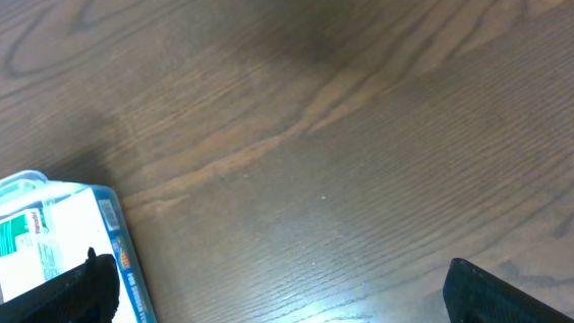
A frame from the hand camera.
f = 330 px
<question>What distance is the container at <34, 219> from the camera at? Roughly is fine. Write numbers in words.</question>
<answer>Three hundred nine millimetres</answer>
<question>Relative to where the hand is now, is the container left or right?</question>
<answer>Left</answer>
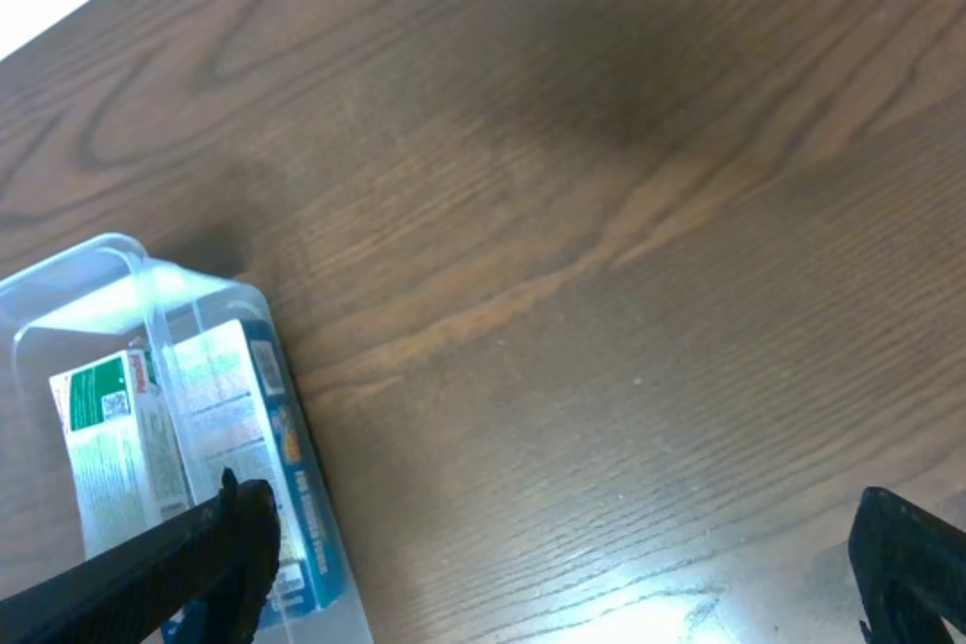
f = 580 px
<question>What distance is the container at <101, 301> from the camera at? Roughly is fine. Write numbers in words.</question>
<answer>Three hundred twenty-three millimetres</answer>
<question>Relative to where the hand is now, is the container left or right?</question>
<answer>Left</answer>
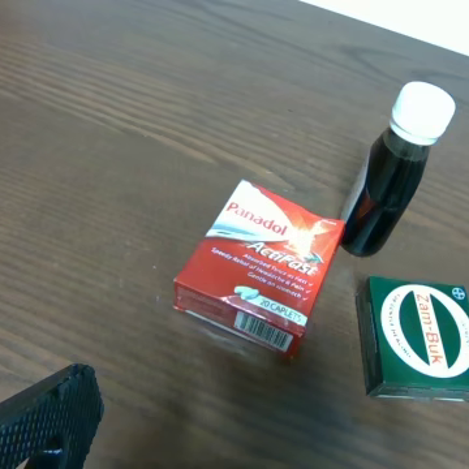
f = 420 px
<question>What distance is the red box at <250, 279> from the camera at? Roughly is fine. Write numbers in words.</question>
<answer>Two hundred twenty-three millimetres</answer>
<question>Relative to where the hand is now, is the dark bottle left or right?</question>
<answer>Right</answer>
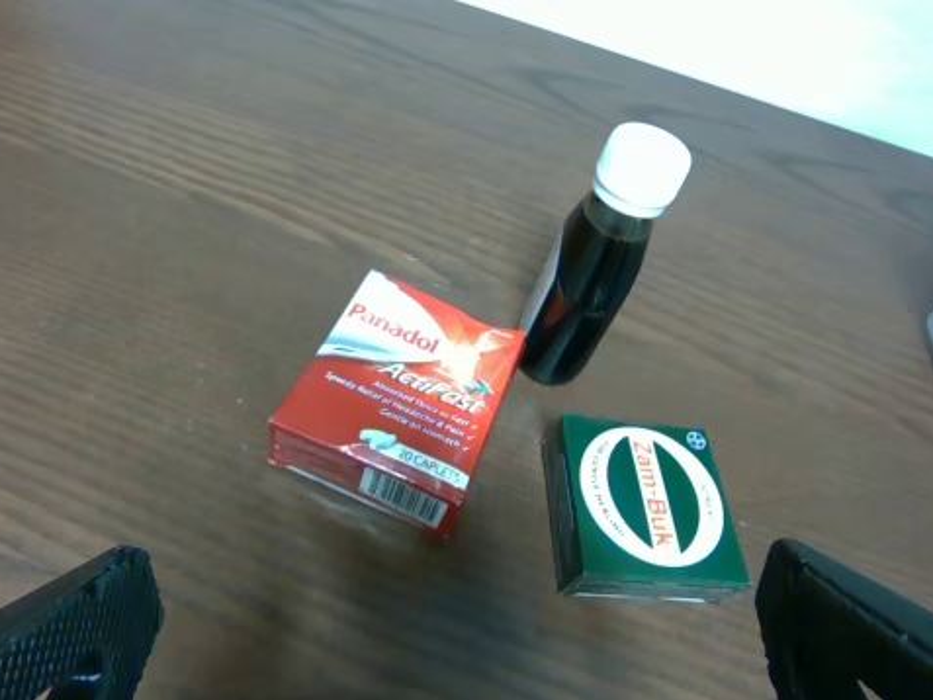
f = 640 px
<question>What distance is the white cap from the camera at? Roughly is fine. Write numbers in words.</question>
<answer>Two hundred nineteen millimetres</answer>
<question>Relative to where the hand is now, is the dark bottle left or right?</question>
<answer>Right</answer>
